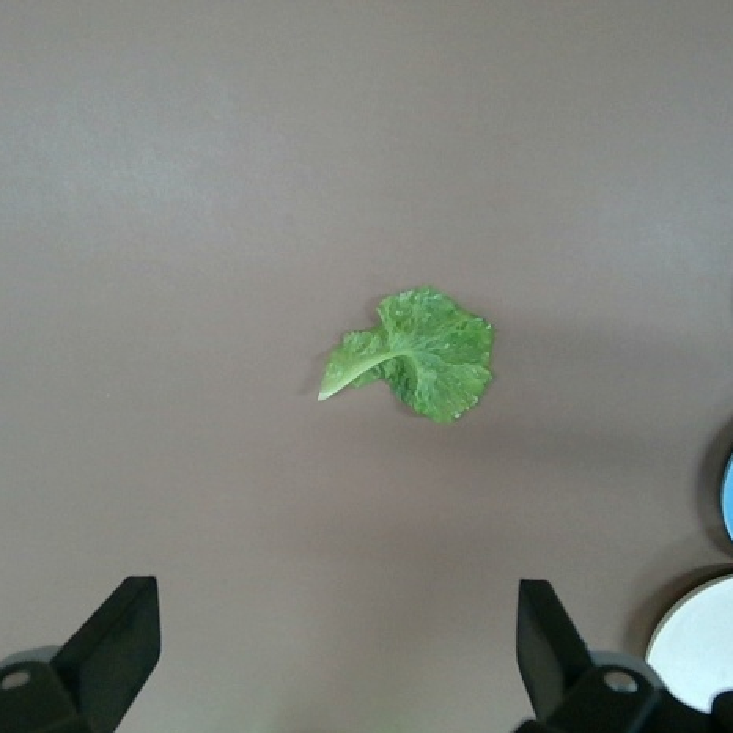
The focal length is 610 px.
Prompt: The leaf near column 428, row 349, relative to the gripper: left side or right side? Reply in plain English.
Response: To bring the tool in line with the leaf near column 428, row 349, nudge it right.

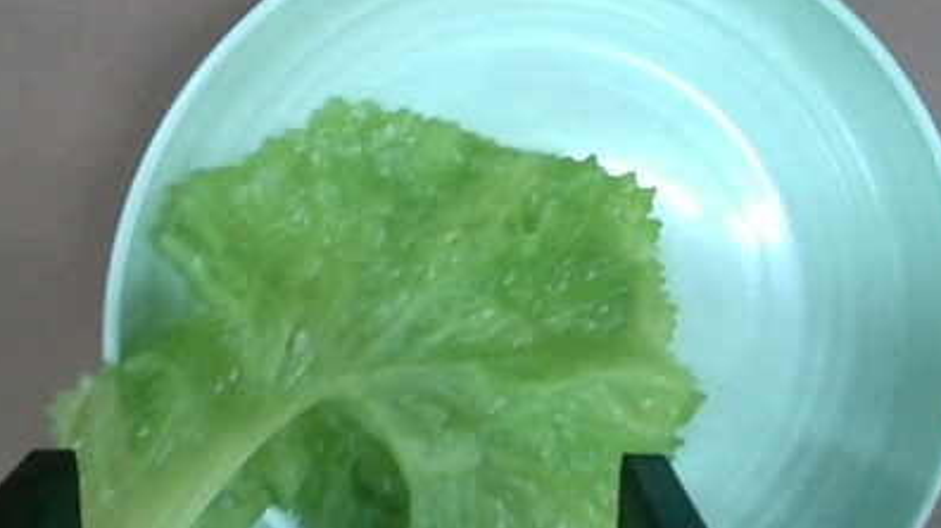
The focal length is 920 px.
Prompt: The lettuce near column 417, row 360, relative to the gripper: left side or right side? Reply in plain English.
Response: To bring the tool in line with the lettuce near column 417, row 360, nudge it right.

